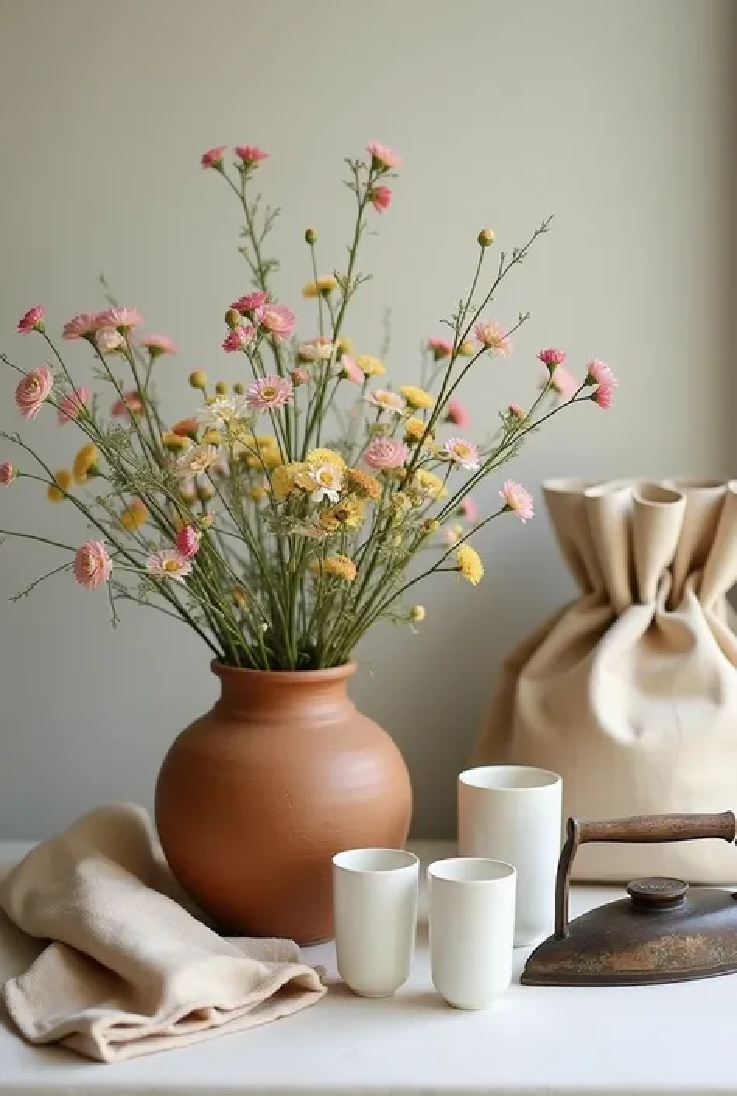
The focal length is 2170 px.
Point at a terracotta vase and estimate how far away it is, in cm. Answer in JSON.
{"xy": [277, 799], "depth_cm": 158.2}
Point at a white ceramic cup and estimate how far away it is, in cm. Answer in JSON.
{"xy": [516, 835], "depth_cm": 160.8}
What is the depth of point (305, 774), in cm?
159.0
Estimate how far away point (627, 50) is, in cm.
190.5
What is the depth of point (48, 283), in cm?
193.2
